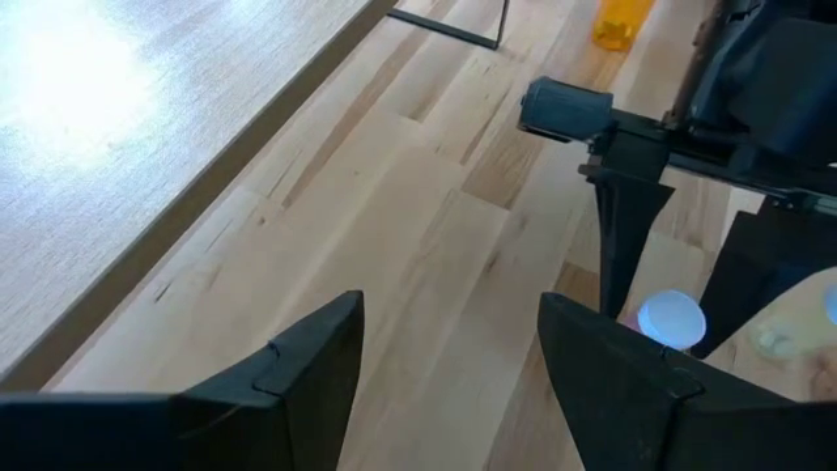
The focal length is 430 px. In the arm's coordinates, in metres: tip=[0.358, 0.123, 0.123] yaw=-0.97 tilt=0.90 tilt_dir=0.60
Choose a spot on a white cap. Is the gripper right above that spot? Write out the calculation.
White cap: at (672, 319)
Spot straight below the gripper: (441, 411)
Offset right in the image ≈ 0.101 m
Offset up in the image ≈ 0.027 m
Image right, in the arm's axes = (cos(yaw), sin(yaw)) = (cos(-0.97), sin(-0.97)) = (0.565, -0.825)
Image up, in the arm's axes = (-sin(yaw), cos(yaw)) = (0.825, 0.565)
Move = offset right × image right + offset up × image up = 0.101 × (0.565, -0.825) + 0.027 × (0.825, 0.565) = (0.079, -0.068) m
Target = tip + move = (0.358, 0.123) + (0.079, -0.068) = (0.437, 0.055) m
Distance to move = √(0.079² + (-0.068)²) = 0.104 m
Lined up (within 0.02 m)? 0.104 ≥ 0.02, so no
